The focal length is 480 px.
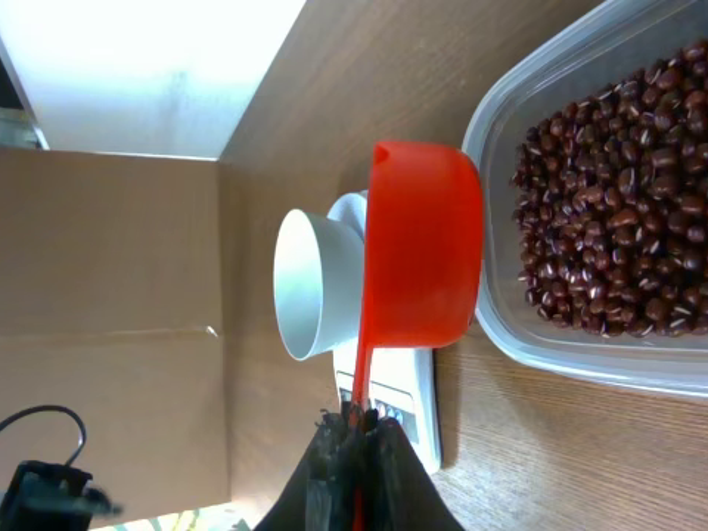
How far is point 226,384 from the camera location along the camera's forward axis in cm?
111.4

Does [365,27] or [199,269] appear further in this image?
[199,269]

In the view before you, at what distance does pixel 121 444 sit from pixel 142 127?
2.200 ft

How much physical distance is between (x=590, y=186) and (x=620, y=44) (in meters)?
0.05

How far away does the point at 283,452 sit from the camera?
0.71 m

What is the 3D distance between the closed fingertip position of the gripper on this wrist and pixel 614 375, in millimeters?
91

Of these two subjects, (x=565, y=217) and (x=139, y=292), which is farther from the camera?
(x=139, y=292)

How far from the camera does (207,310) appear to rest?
1.14 m

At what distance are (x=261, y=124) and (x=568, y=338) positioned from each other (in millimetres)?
719

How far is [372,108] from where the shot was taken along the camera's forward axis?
45.0 centimetres

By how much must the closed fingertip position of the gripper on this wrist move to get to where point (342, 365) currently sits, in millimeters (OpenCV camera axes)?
(-13, 60, 363)

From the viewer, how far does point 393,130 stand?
415mm

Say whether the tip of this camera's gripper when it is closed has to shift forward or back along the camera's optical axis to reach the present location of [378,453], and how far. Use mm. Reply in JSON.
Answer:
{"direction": "back", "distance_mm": 20}

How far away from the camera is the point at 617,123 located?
0.558 ft

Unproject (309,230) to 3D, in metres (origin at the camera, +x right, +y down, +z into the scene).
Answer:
(-0.038, -0.029, 0.410)

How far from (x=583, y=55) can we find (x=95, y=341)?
1112mm

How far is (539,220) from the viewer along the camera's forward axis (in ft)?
0.66

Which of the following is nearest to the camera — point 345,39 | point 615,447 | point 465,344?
point 615,447

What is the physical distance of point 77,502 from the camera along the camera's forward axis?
394 millimetres

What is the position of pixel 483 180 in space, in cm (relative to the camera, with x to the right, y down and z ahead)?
(5.6, -3.7, 20.7)

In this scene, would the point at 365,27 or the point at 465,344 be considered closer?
the point at 465,344

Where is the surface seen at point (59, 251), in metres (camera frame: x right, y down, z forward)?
(-0.630, -0.030, 1.040)

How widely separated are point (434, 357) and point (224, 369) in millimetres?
871

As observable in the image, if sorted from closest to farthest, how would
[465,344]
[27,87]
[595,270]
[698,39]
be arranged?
[698,39] → [595,270] → [465,344] → [27,87]

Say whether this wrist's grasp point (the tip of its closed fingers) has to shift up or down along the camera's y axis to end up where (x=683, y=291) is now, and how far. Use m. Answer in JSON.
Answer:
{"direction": "up", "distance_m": 0.026}

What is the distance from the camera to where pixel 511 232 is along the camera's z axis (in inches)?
8.24

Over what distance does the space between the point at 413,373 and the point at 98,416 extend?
3.055 feet
